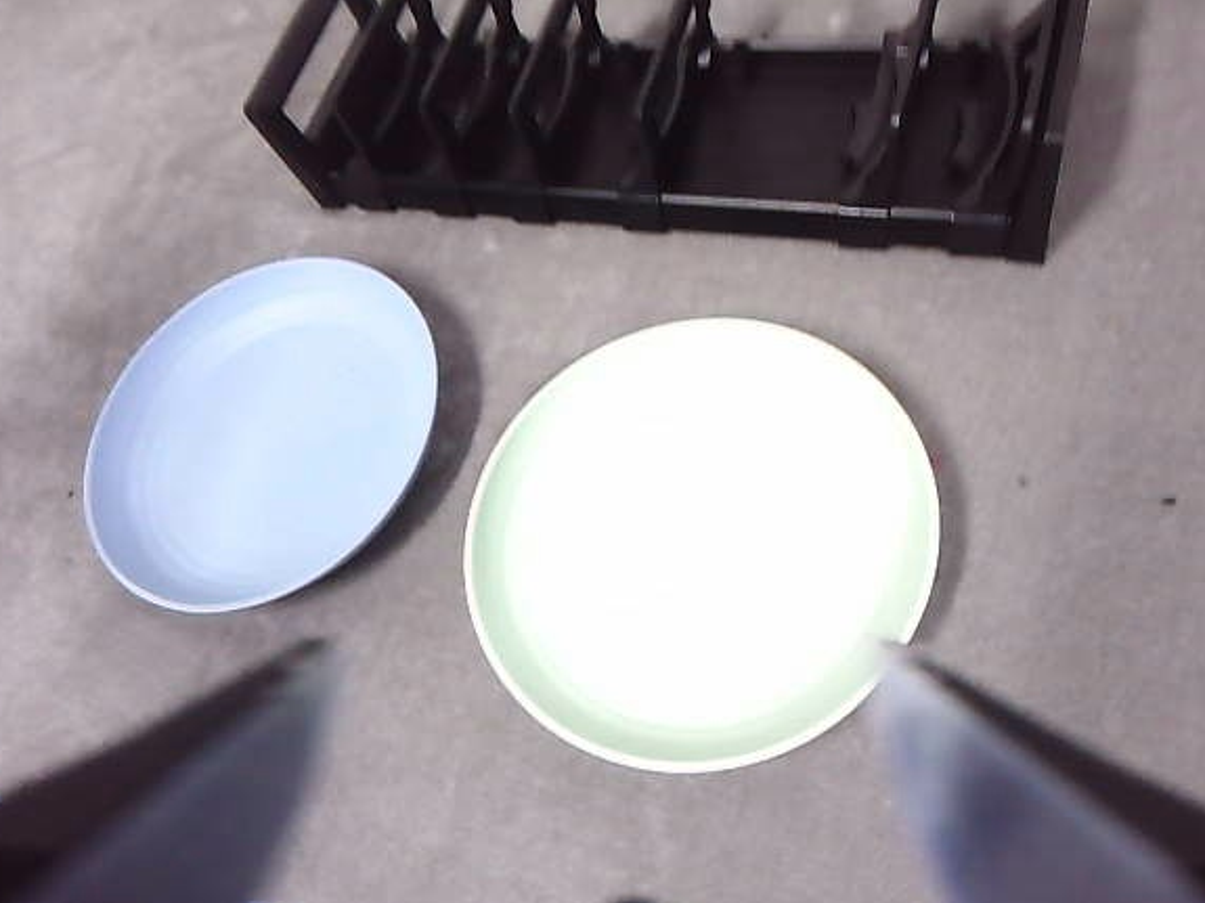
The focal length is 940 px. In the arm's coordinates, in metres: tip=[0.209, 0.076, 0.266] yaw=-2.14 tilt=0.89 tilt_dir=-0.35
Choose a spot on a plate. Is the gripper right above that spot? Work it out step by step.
Plate: pixel (705, 522)
Spot straight below the gripper: (790, 860)
Gap right in the image ≈ -0.027 m
Gap up in the image ≈ 0.138 m
Image right, in the arm's axes = (cos(yaw), sin(yaw)) = (cos(-2.14), sin(-2.14)) = (-0.539, -0.842)
Image up, in the arm's axes = (-sin(yaw), cos(yaw)) = (0.842, -0.539)
Move = gap right * image right + gap up * image up = -0.027 * (-0.539, -0.842) + 0.138 * (0.842, -0.539) = (0.131, -0.052) m
Target = tip + move = (0.209, 0.076) + (0.131, -0.052) = (0.340, 0.024) m
Length of the move = sqrt(0.131^2 + (-0.052)^2) = 0.141 m
Lined up (within 0.02 m)? 0.141 >= 0.02, so no
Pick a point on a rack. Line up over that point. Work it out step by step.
Rack: pixel (910, 141)
Spot straight below the gripper: (790, 860)
Gap right in the image ≈ 0.083 m
Gap up in the image ≈ 0.319 m
Image right, in the arm's axes = (cos(yaw), sin(yaw)) = (cos(-2.14), sin(-2.14)) = (-0.539, -0.842)
Image up, in the arm's axes = (-sin(yaw), cos(yaw)) = (0.842, -0.539)
Move = gap right * image right + gap up * image up = 0.083 * (-0.539, -0.842) + 0.319 * (0.842, -0.539) = (0.224, -0.242) m
Target = tip + move = (0.209, 0.076) + (0.224, -0.242) = (0.433, -0.166) m
Length of the move = sqrt(0.224^2 + (-0.242)^2) = 0.330 m
Lined up before moving (within 0.02 m)? 0.330 >= 0.02, so no
